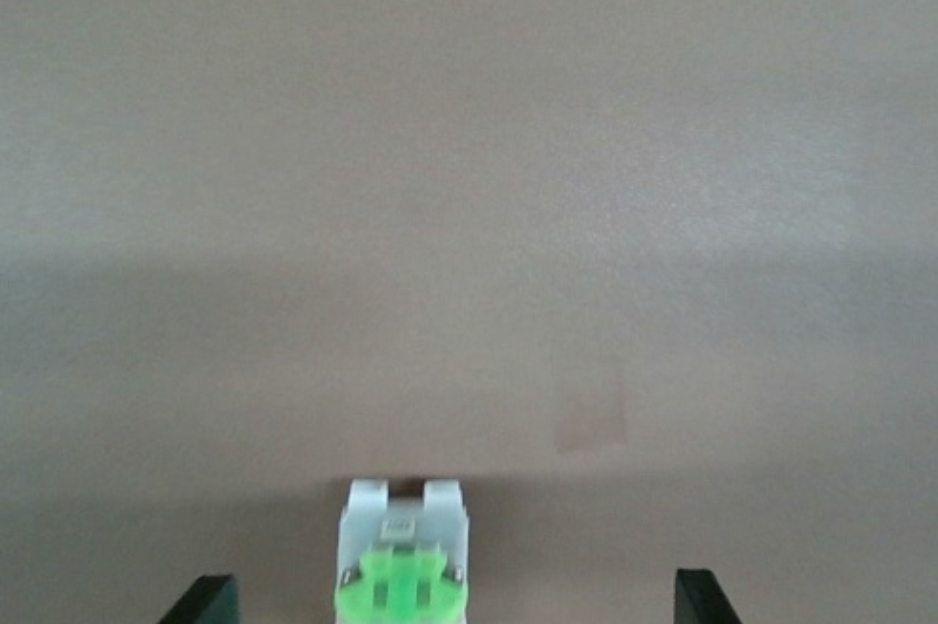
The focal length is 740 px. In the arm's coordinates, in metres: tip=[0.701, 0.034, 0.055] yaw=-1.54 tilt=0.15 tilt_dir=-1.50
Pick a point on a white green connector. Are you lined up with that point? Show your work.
White green connector: pixel (396, 605)
Where the gripper would land: (446, 509)
Offset right in the picture ≈ -0.015 m
Offset up in the picture ≈ -0.024 m
Picture right, in the arm's axes = (cos(yaw), sin(yaw)) = (cos(-1.54), sin(-1.54)) = (0.031, -1.000)
Picture up, in the arm's axes = (-sin(yaw), cos(yaw)) = (1.000, 0.031)
Move = offset right × picture right + offset up × picture up = -0.015 × (0.031, -1.000) + (-0.024) × (1.000, 0.031) = (-0.024, 0.014) m
Goal = tip + move = (0.701, 0.034) + (-0.024, 0.014) = (0.677, 0.048) m
Distance to move = √((-0.024)² + 0.014²) = 0.028 m
Lined up (within 0.02 m)? 0.028 ≥ 0.02, so no
